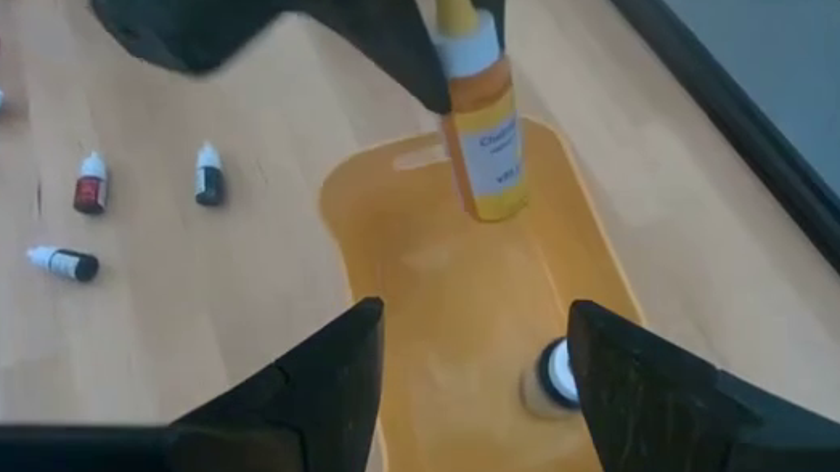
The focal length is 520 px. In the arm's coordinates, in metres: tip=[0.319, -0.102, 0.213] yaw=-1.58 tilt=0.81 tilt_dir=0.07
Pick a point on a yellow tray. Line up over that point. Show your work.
Yellow tray: pixel (492, 467)
Where the gripper would land: (470, 435)
Offset right in the image ≈ 0.011 m
Offset up in the image ≈ -0.018 m
Image right, in the arm's axes = (cos(yaw), sin(yaw)) = (cos(-1.58), sin(-1.58)) = (-0.009, -1.000)
Image up, in the arm's axes = (-sin(yaw), cos(yaw)) = (1.000, -0.009)
Move = offset right · image right + offset up · image up = 0.011 · (-0.009, -1.000) + (-0.018) · (1.000, -0.009) = (-0.018, -0.011) m
New position = tip + move = (0.319, -0.102) + (-0.018, -0.011) = (0.301, -0.113) m
Length of the move = √((-0.018)² + (-0.011)²) = 0.021 m
Lined up already (within 0.02 m)? 0.021 ≥ 0.02, so no
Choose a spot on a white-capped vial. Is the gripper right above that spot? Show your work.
White-capped vial: pixel (66, 262)
Where the gripper would land: (470, 435)
Offset right in the image ≈ -0.270 m
Offset up in the image ≈ 0.107 m
Image right, in the arm's axes = (cos(yaw), sin(yaw)) = (cos(-1.58), sin(-1.58)) = (-0.009, -1.000)
Image up, in the arm's axes = (-sin(yaw), cos(yaw)) = (1.000, -0.009)
Move = offset right · image right + offset up · image up = -0.270 · (-0.009, -1.000) + 0.107 · (1.000, -0.009) = (0.109, 0.269) m
New position = tip + move = (0.319, -0.102) + (0.109, 0.269) = (0.428, 0.167) m
Length of the move = √(0.109² + 0.269²) = 0.290 m
Lined up (within 0.02 m)? 0.290 ≥ 0.02, so no
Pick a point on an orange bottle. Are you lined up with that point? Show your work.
Orange bottle: pixel (481, 122)
Where the gripper would land: (470, 435)
Offset right in the image ≈ 0.007 m
Offset up in the image ≈ 0.104 m
Image right, in the arm's axes = (cos(yaw), sin(yaw)) = (cos(-1.58), sin(-1.58)) = (-0.009, -1.000)
Image up, in the arm's axes = (-sin(yaw), cos(yaw)) = (1.000, -0.009)
Move = offset right · image right + offset up · image up = 0.007 · (-0.009, -1.000) + 0.104 · (1.000, -0.009) = (0.104, -0.008) m
New position = tip + move = (0.319, -0.102) + (0.104, -0.008) = (0.423, -0.110) m
Length of the move = √(0.104² + (-0.008)²) = 0.104 m
Lined up (within 0.02 m)? 0.104 ≥ 0.02, so no
